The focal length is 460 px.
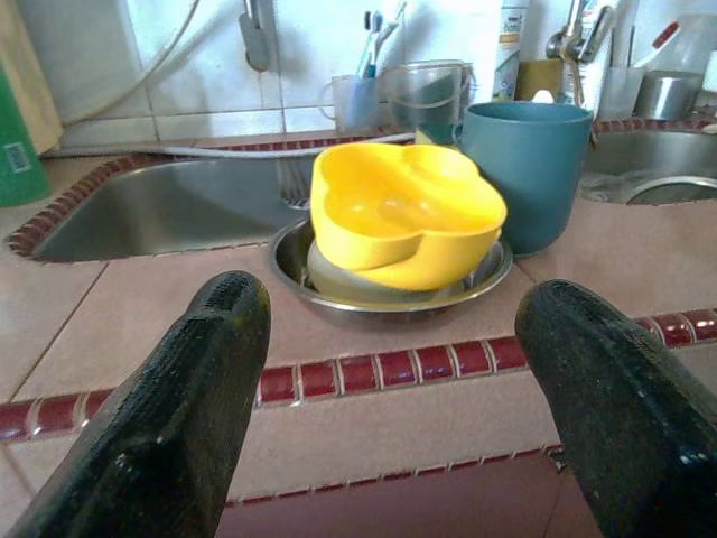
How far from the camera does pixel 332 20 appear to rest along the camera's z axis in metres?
0.648

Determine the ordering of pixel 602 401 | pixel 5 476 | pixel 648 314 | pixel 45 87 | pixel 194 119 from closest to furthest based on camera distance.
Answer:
pixel 602 401 → pixel 5 476 → pixel 648 314 → pixel 45 87 → pixel 194 119

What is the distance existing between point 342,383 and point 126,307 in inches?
5.98

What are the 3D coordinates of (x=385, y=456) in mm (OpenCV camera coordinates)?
(14, 103, 248)

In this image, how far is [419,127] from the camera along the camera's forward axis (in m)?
0.591

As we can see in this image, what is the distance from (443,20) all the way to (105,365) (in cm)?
66.7

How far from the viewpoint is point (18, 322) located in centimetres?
26.9

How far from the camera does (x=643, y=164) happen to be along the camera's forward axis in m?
0.745

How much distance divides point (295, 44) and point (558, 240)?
504 millimetres

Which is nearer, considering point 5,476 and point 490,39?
point 5,476

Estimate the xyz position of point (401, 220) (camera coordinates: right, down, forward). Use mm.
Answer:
(27, -33, 301)

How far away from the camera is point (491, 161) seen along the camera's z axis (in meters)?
0.287

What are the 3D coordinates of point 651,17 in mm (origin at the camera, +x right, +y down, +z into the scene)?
(479, -415, 733)

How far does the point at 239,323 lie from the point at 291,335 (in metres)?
0.172

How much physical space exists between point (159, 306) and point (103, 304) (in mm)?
38

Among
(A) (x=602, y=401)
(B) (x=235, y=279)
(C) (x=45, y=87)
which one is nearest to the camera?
(A) (x=602, y=401)

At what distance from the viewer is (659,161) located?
737 millimetres

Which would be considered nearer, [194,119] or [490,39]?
[490,39]

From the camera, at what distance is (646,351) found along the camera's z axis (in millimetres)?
70

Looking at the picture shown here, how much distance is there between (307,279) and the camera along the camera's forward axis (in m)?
0.280

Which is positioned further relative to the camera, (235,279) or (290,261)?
(290,261)

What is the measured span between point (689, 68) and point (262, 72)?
26.77 inches

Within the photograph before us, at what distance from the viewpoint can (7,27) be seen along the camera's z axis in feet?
1.677
